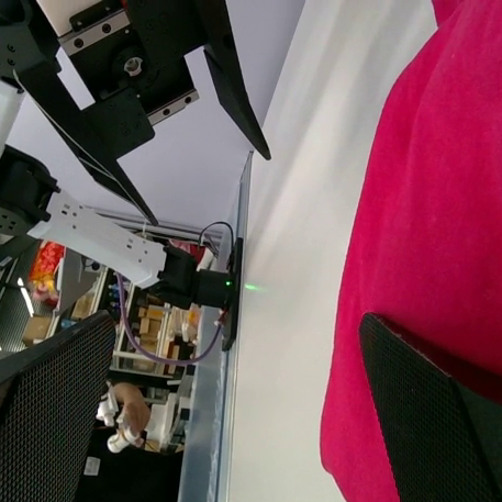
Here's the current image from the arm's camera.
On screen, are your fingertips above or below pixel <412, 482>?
above
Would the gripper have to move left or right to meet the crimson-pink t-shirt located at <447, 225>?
right
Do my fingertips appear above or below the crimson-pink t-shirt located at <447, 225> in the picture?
below
